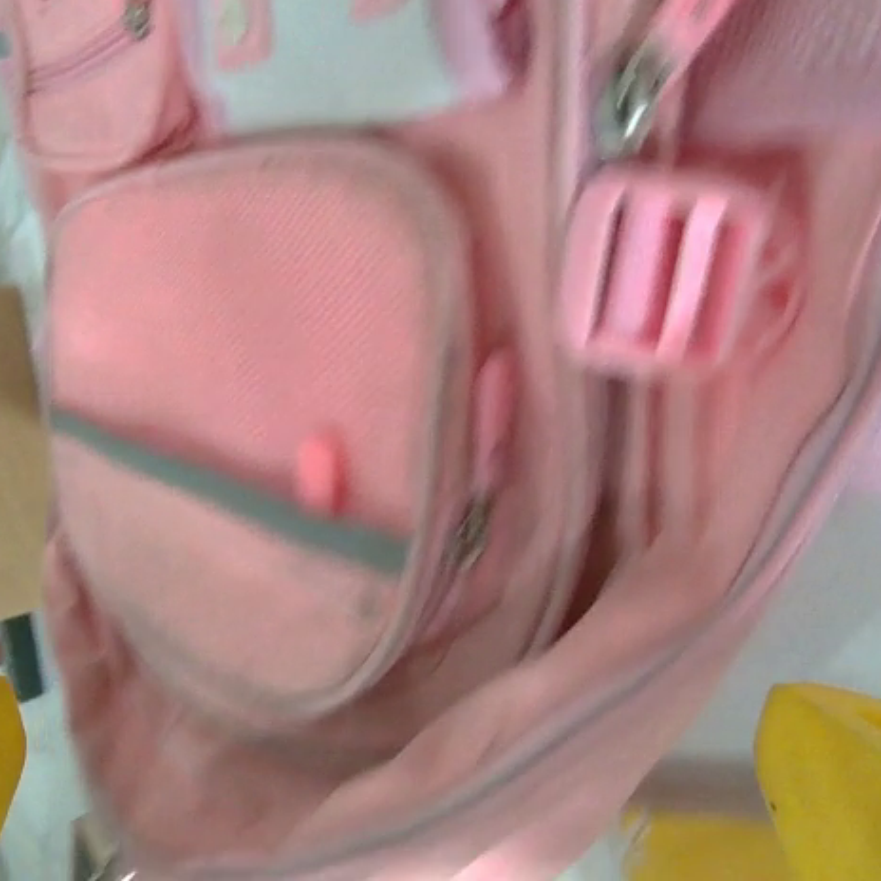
From the hand's current position, the strap buckle at pixel [671, 274] is to the right.
The distance between the lens and the strap buckle at pixel [671, 274] is 138 millimetres.
